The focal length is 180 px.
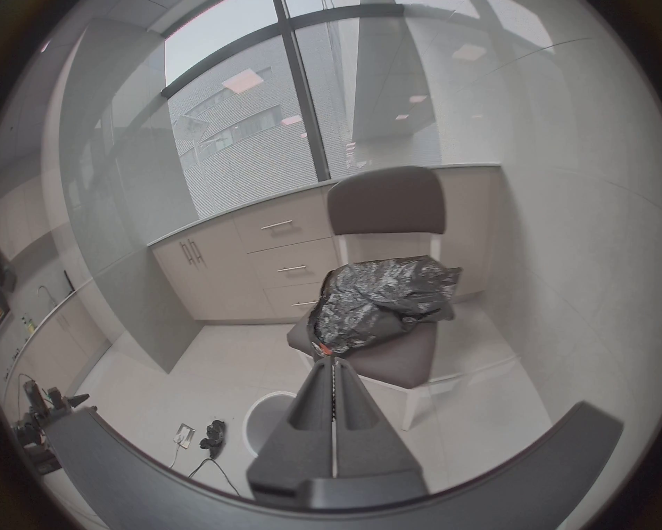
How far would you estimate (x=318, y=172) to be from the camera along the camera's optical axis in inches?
41.02

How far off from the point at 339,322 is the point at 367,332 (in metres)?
0.077

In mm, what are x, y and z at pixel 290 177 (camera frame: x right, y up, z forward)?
(-281, 605, 1150)

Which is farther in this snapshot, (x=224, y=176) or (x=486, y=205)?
(x=224, y=176)

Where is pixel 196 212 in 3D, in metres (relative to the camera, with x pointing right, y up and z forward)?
(-1.216, 0.470, 1.350)

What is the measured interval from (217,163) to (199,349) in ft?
4.582

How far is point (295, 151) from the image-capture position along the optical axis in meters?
1.061

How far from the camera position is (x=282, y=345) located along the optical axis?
3.270ft

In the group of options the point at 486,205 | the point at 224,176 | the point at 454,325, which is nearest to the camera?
the point at 486,205

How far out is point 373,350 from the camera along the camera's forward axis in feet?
1.208

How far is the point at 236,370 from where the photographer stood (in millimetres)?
872

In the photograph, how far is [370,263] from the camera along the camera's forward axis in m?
0.568

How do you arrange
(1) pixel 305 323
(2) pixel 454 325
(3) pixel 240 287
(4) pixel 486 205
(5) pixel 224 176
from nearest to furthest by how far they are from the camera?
(1) pixel 305 323, (4) pixel 486 205, (2) pixel 454 325, (3) pixel 240 287, (5) pixel 224 176

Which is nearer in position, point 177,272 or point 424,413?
point 424,413

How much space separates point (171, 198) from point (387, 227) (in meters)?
1.597

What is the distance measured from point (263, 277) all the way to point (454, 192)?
1000 mm

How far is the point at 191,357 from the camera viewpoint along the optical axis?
98.1cm

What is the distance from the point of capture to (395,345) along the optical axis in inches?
14.39

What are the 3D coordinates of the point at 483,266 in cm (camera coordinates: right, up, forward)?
(78.9, -0.4, 75.5)

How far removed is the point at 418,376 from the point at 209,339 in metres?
1.427

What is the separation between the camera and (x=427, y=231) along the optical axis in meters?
0.495

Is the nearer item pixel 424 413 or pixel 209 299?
pixel 424 413

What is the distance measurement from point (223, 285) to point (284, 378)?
2.088 ft
